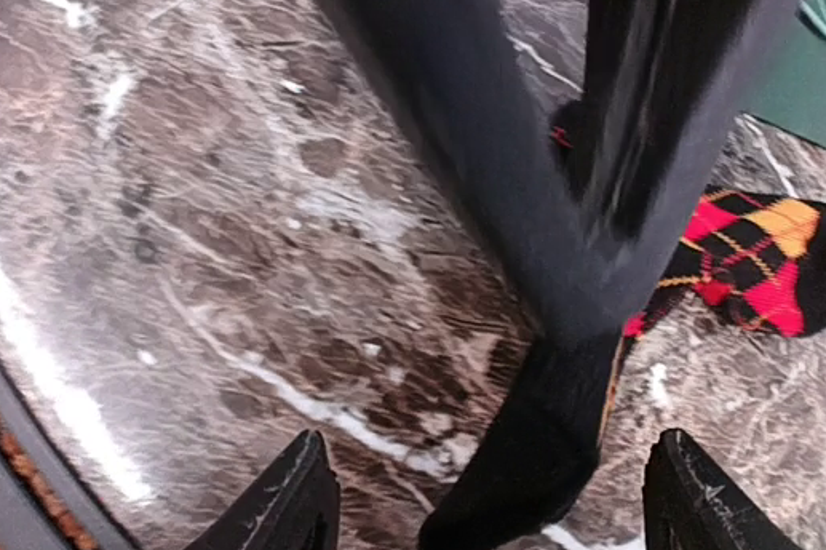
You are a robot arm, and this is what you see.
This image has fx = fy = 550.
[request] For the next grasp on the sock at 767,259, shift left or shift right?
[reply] right
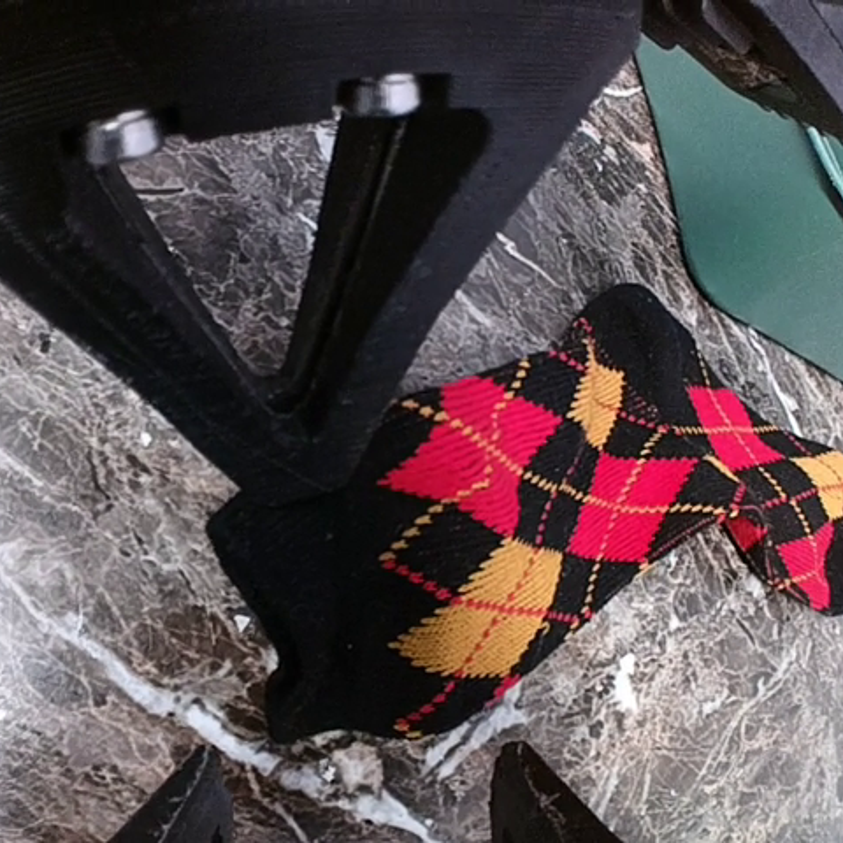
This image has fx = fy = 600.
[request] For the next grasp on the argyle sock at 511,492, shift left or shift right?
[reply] right
